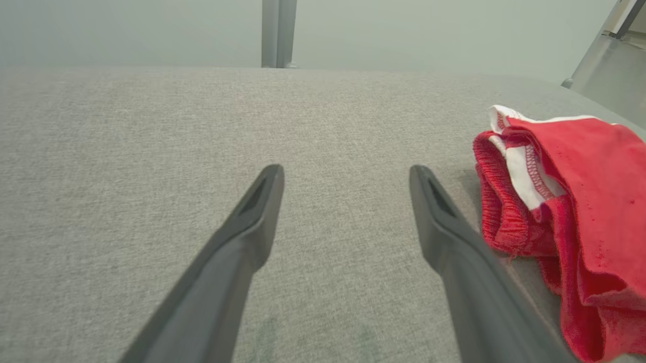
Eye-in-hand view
The spot at [67, 118] lies at roughly 9.6 in from the camera.
From where the picture was taken, the spot at [111, 148] is about 8.8 in away.
distance from the spot at [111, 148] to the spot at [24, 20] is roughly 20.3 in
The spot at [344, 96] lies at roughly 13.3 in from the camera.
Looking through the camera, the spot at [612, 282] is about 6.1 in away.
Of the spot at [24, 20] and the spot at [386, 261], the lower depth value goes to the spot at [386, 261].
